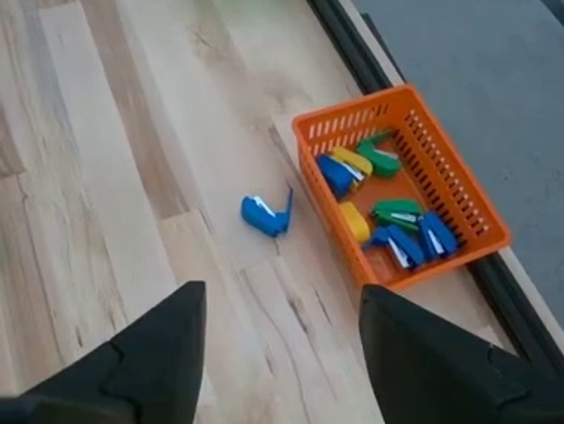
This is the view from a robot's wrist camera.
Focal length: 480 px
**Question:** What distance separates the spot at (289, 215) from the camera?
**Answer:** 394 mm

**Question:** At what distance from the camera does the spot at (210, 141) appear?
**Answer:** 432 mm

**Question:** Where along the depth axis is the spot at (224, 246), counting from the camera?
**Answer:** 391 mm

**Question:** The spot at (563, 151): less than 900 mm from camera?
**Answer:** no

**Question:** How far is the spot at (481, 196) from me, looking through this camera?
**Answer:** 377 mm

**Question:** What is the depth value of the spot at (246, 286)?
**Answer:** 379 mm

